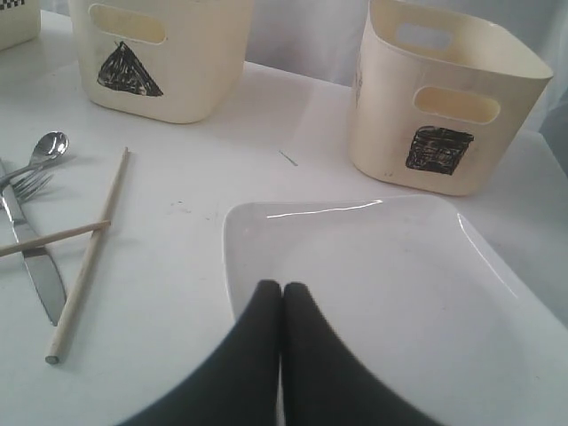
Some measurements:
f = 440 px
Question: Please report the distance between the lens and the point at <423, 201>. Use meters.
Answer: ~0.452 m.

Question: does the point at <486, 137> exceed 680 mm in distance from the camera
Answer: No.

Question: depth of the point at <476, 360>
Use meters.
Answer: ~0.313 m.

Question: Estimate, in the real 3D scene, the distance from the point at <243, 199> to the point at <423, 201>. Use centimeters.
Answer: ~18.6 cm.

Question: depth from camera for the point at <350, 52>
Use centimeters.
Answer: ~73.6 cm.

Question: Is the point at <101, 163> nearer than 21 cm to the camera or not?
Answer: No.

